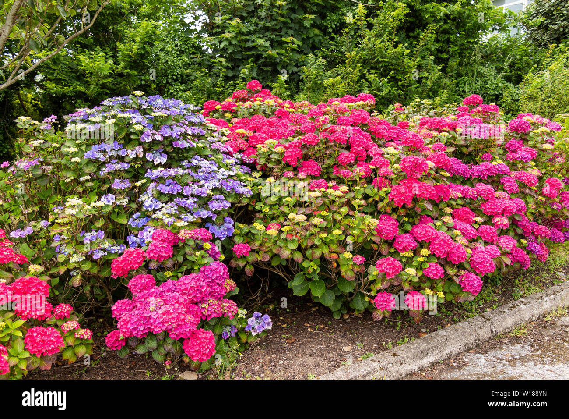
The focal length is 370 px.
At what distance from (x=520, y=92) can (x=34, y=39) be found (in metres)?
8.17

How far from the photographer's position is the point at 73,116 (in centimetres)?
321

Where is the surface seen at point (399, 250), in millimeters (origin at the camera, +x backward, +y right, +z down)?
(-2711, 854, 300)

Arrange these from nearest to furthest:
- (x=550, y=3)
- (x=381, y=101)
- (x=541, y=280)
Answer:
(x=541, y=280), (x=381, y=101), (x=550, y=3)

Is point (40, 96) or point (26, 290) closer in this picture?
point (26, 290)

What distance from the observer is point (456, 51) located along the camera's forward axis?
789cm

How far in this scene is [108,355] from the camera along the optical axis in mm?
2631

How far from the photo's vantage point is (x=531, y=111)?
6.78 m

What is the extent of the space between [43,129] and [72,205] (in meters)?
1.08

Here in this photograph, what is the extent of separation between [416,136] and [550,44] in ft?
29.7

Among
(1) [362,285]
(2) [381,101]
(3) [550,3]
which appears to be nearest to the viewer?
(1) [362,285]

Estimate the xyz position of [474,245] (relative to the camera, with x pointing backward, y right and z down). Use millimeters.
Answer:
(-2920, 1517, 288)

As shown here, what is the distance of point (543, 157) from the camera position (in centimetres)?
375

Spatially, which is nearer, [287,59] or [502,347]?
[502,347]

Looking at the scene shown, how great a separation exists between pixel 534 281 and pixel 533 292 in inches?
12.0

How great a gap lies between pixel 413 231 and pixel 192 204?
1671mm

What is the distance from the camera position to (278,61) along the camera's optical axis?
22.0 feet

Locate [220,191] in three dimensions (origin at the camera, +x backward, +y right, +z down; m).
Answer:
(-2.93, -0.51, -0.14)

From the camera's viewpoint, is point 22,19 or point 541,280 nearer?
point 22,19

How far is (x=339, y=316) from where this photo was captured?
10.3 ft

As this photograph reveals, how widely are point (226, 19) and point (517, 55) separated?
6.77m

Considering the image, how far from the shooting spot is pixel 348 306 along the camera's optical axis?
3.32 metres

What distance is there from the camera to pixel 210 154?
322cm
